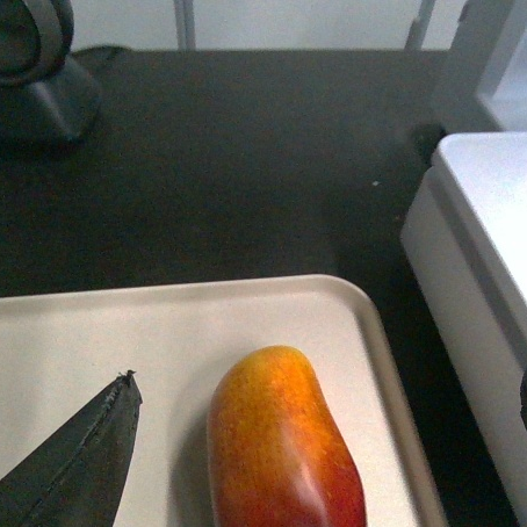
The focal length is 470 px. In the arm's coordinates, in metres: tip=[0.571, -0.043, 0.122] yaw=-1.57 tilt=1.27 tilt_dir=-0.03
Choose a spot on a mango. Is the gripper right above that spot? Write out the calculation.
Mango: pixel (284, 459)
Spot straight below the gripper: (293, 511)
Gap right in the picture ≈ -0.003 m
Gap up in the picture ≈ 0.018 m
Picture right, in the arm's axes = (cos(yaw), sin(yaw)) = (cos(-1.57), sin(-1.57)) = (0.001, -1.000)
Picture up, in the arm's axes = (-sin(yaw), cos(yaw)) = (1.000, 0.001)
Move = gap right × picture right + gap up × picture up = -0.003 × (0.001, -1.000) + 0.018 × (1.000, 0.001) = (0.018, 0.003) m
New position = tip + move = (0.571, -0.043) + (0.018, 0.003) = (0.589, -0.040) m
Length of the move = √(0.018² + 0.003²) = 0.018 m
Lined up (within 0.02 m)? 0.018 < 0.02, so yes
